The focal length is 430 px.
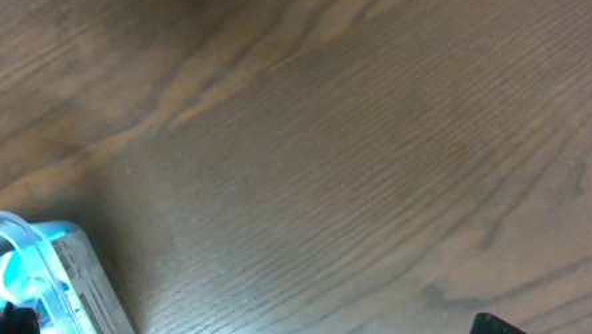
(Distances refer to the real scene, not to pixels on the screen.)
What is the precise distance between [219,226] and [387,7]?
0.19m

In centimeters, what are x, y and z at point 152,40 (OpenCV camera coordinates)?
(-9.7, -8.5, 28.6)

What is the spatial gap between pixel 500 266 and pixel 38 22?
0.36 m

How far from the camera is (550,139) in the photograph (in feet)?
1.05

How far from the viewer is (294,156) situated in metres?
0.30

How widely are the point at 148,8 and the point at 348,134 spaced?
0.522 feet

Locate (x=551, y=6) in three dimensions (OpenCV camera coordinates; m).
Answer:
(0.176, -0.111, 0.324)

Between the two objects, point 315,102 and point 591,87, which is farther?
point 591,87

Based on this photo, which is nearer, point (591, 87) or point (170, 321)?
point (170, 321)

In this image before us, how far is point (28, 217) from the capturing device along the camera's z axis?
27.0 cm

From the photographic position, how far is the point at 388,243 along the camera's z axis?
30.3 centimetres

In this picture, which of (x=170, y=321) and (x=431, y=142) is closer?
(x=170, y=321)

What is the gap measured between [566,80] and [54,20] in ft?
1.16

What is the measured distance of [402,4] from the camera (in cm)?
31.0

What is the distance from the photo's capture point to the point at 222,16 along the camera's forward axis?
29.3 centimetres

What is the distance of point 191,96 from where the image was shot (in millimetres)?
288

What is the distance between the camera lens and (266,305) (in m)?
0.29

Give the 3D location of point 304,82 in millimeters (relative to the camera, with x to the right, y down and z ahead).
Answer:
(5, -57, 299)

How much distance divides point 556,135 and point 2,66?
38.3 cm

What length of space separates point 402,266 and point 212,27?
20.8 centimetres

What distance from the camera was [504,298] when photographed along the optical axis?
0.31 metres
